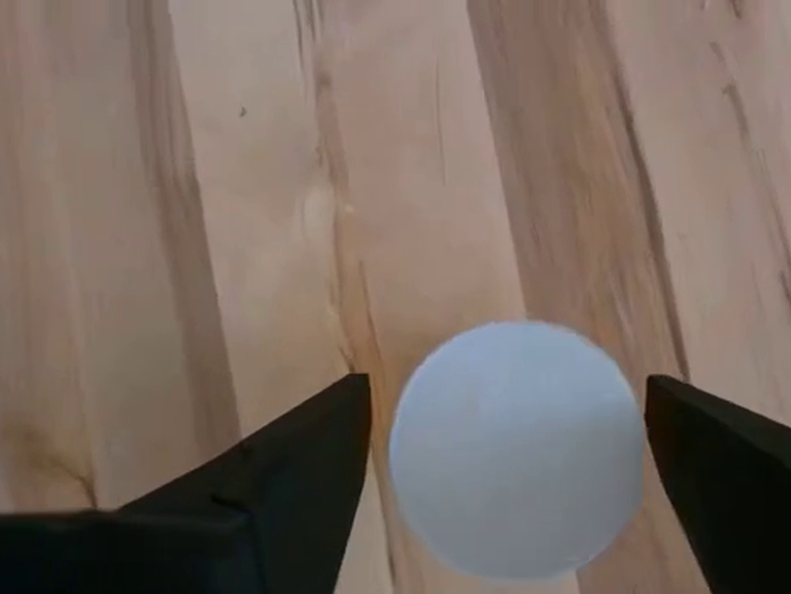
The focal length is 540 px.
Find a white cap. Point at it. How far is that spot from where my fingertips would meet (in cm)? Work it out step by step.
Where the fingertips would meet: at (518, 395), depth ≈ 10.9 cm
White cap: at (516, 451), depth ≈ 9.4 cm
Forward = object depth − fingertip depth = 9.4 − 10.9 = -1.5 cm
Right of the fingertips ≈ -0.2 cm
Down from the fingertips ≈ 0.7 cm
Total distance = √(forward² + right² + down²) = √((-1.5)² + (-0.2)² + 0.7²) = 1.7 cm
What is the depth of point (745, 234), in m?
0.16
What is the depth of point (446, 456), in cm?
9.4
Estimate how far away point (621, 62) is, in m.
0.16
